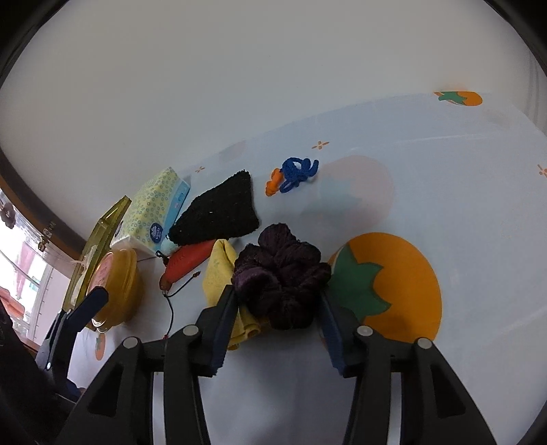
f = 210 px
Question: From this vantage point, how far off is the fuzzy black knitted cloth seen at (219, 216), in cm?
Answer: 21.5 cm.

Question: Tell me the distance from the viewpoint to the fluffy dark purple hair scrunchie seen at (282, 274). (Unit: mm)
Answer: 119 mm.

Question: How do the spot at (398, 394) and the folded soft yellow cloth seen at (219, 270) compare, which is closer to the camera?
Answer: The spot at (398, 394).

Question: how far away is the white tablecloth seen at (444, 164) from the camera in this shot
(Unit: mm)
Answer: 149 mm.

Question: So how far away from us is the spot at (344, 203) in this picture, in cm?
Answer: 18.4 cm.

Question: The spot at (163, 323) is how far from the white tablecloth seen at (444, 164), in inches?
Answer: 12.9 in.

